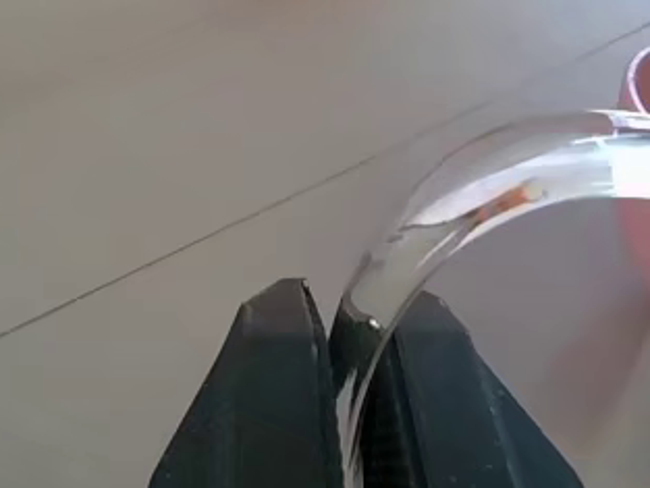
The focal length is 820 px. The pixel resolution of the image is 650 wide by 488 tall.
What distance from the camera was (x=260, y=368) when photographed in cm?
7.2

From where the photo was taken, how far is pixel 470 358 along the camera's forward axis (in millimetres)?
77

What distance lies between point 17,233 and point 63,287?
27 mm

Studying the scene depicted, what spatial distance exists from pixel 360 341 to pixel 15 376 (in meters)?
0.116

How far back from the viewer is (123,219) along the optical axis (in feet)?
0.741

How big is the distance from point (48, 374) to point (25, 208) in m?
0.066

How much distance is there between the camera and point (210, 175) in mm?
252

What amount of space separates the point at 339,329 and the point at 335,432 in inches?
0.69

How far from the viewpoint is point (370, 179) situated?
263 mm

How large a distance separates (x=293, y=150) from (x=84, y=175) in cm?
7.0

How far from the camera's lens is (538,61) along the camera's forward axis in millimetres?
372

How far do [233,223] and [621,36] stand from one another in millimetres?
270

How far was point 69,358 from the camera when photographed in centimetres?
17.9

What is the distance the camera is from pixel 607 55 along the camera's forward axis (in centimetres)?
39.1

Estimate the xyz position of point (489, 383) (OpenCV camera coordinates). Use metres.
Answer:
(0.014, 0.012, 0.075)

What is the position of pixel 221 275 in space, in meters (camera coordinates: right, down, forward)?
(-0.027, 0.008, 0.213)

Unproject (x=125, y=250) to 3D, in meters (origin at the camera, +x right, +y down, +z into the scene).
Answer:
(-0.053, 0.002, 0.215)

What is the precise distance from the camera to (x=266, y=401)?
6.9cm
